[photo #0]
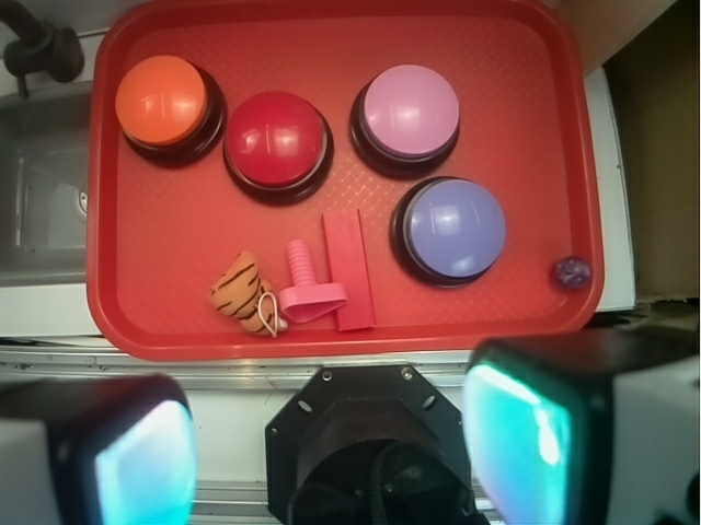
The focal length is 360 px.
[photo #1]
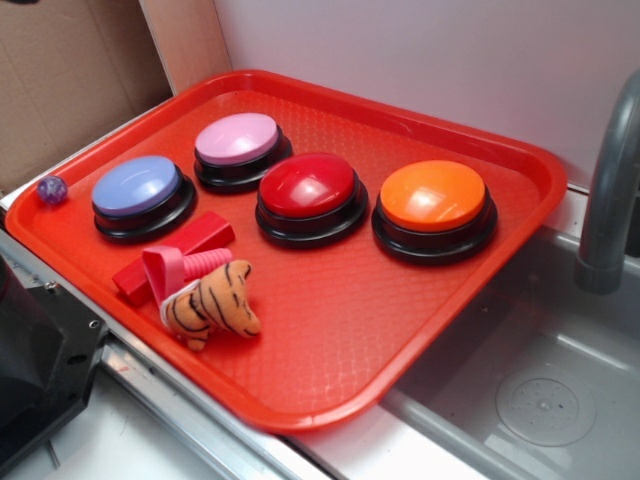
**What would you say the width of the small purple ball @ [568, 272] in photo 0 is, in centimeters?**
2.8 centimeters

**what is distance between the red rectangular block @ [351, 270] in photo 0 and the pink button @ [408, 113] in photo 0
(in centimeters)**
12.0 centimeters

